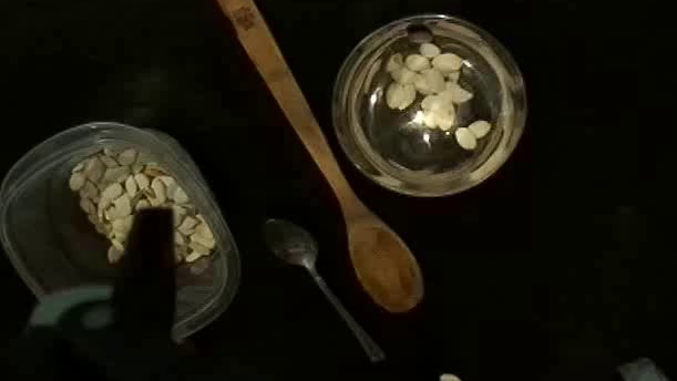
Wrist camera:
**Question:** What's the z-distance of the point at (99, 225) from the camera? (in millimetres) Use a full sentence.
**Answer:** The point at (99, 225) appears at a camera distance of 634 mm.

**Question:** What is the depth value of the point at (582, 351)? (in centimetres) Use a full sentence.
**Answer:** From where the picture was taken, the point at (582, 351) is about 66.6 cm away.

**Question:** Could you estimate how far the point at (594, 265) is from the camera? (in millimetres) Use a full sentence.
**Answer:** Measured from the camera, the point at (594, 265) is 632 mm away.

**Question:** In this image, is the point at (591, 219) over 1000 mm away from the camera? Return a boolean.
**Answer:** False

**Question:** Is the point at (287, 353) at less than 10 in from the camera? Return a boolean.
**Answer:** False

